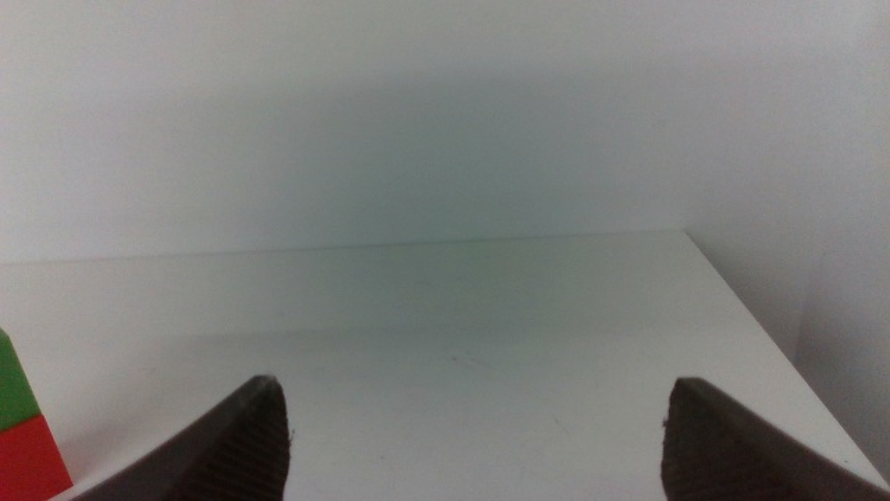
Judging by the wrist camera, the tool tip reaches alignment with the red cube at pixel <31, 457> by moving down.
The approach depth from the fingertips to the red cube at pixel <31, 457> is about 188 mm.
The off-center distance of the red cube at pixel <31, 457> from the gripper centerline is 237 mm left.
